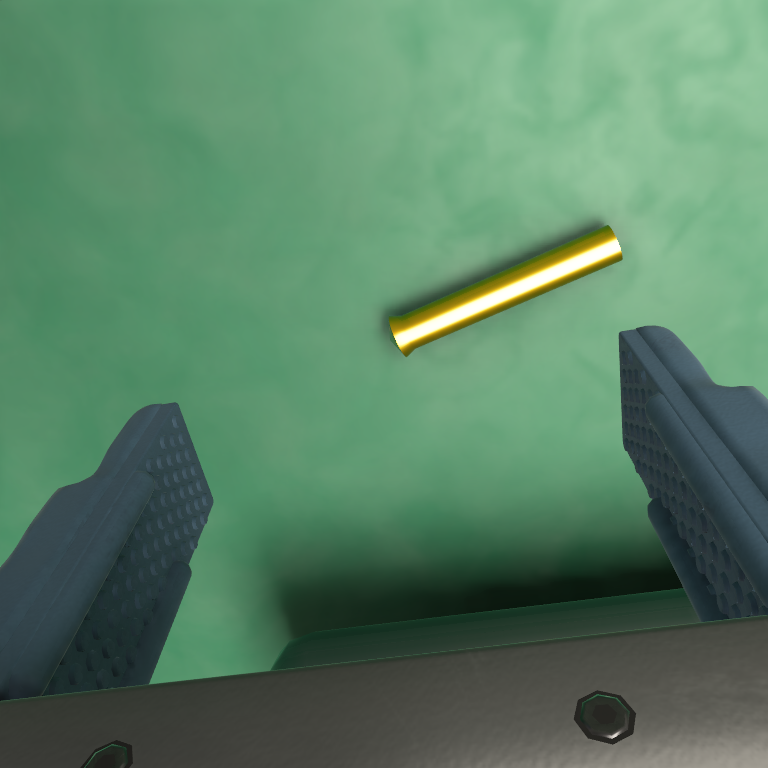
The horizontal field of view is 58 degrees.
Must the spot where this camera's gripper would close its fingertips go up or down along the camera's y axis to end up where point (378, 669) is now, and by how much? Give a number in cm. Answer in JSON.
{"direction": "down", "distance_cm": 1.8}

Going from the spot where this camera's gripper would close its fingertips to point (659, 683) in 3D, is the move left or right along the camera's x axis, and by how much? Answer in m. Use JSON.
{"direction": "right", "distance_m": 0.019}

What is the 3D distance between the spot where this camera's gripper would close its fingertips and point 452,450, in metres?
0.20

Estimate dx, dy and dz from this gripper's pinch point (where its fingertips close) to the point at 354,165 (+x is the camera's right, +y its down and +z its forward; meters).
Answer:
(-0.016, -0.099, 0.132)

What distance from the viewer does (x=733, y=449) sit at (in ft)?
0.33

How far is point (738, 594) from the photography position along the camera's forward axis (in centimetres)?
9.4

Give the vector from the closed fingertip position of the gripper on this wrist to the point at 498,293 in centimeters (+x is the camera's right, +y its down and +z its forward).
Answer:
(4.5, -4.7, 13.8)

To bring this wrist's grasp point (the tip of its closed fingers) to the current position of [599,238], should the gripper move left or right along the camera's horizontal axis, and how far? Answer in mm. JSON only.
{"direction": "right", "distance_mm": 85}

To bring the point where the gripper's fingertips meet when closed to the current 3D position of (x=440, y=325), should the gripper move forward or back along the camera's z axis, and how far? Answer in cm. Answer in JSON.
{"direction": "forward", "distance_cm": 14.5}

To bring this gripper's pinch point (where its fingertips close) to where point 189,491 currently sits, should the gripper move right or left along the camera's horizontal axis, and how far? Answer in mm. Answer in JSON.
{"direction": "left", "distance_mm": 46}

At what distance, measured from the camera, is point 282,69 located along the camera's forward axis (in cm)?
27.0

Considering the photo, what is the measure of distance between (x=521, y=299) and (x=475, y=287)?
0.02m

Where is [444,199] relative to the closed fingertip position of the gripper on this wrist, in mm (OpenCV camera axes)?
(22, -86, 138)

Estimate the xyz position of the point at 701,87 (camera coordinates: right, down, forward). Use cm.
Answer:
(12.4, -11.5, 26.8)

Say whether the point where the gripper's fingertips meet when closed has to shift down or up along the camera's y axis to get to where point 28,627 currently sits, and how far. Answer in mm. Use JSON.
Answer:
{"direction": "down", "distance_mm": 25}

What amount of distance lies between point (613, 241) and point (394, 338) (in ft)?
0.32

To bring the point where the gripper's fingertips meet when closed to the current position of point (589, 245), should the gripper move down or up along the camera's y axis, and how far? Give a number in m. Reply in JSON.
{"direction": "up", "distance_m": 0.065}

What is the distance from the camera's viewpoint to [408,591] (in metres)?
0.39

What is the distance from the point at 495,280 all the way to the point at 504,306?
1.2cm

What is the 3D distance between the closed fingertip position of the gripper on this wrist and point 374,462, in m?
0.20
